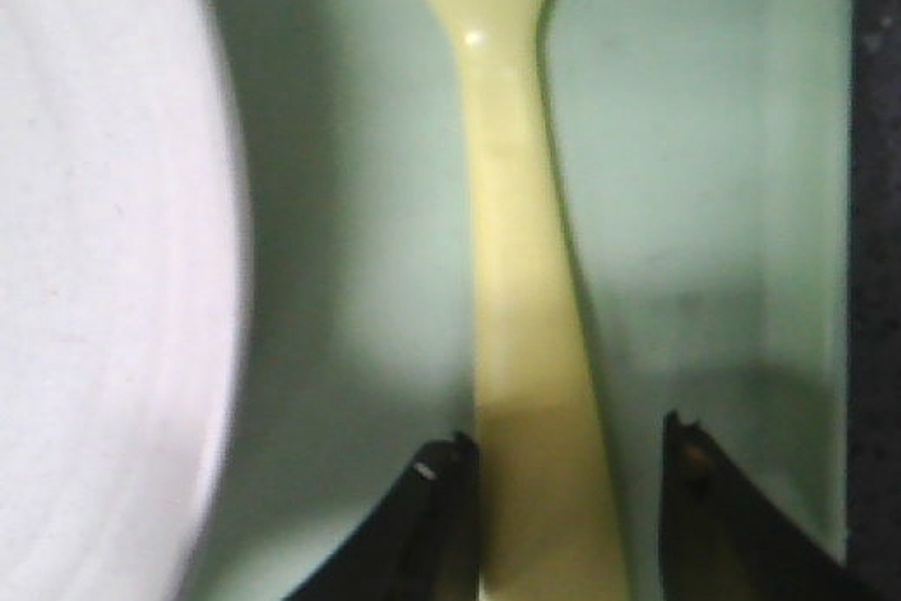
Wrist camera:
How far does the camera sit from the light green tray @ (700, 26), in millimetres?

124 millimeters.

Would you say the end effector should go up or down, in its camera view, to point directly at the cream plate @ (122, 250)?

Up.

With respect to the gripper, is the light green tray located on the left or on the right?

Right.

Looking through the wrist camera, do I go up or down to face the light green tray head-on?

Up.

For alignment with the cream plate @ (122, 250), would you move the gripper left or right?

Left.

Looking at this photo, what's the depth of the cream plate @ (122, 250), in millimetres?

128 millimeters.

